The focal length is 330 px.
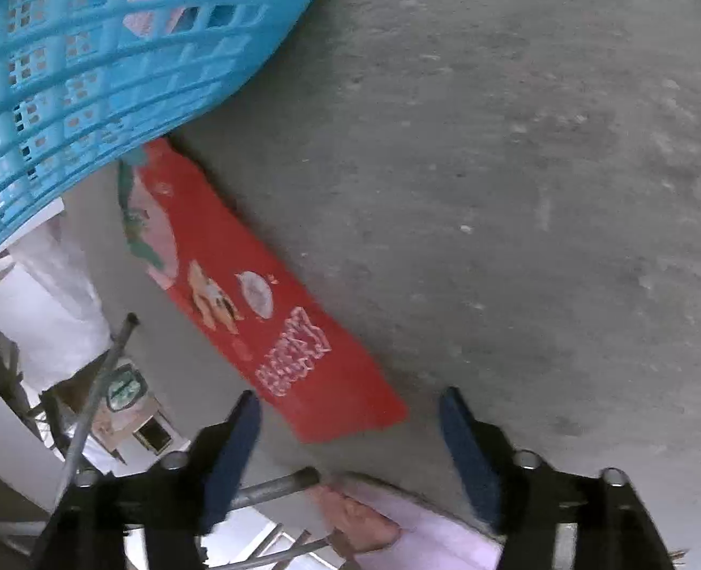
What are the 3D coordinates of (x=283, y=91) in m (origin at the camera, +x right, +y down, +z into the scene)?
(-0.022, -0.065, 0.096)

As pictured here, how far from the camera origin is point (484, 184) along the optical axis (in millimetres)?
77

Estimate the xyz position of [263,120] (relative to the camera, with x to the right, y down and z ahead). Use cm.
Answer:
(-3.1, -6.0, 10.7)

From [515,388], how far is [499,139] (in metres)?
0.084

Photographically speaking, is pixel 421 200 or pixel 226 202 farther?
pixel 226 202

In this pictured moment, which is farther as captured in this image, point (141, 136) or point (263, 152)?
point (263, 152)

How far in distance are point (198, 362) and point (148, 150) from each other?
0.887 ft

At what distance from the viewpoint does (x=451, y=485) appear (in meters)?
0.158

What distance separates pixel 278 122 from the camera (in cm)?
10.4

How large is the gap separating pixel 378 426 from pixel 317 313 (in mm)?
74

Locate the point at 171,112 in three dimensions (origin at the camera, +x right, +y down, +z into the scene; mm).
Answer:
(-55, -55, 82)

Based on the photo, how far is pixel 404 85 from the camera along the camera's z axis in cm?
7.5

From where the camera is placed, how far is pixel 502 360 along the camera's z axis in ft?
0.336

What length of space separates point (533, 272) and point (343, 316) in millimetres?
82

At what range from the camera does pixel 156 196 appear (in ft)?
0.549

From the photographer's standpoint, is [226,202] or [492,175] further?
[226,202]

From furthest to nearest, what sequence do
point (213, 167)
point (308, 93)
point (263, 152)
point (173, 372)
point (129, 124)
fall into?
point (173, 372) > point (213, 167) > point (263, 152) > point (308, 93) > point (129, 124)

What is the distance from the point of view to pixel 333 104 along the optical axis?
90 millimetres

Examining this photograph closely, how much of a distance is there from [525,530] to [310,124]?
123mm

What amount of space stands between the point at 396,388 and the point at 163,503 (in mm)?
112

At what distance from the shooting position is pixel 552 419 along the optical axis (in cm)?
9.9

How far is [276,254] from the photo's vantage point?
0.470 ft

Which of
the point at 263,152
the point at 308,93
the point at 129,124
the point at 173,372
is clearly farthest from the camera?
the point at 173,372
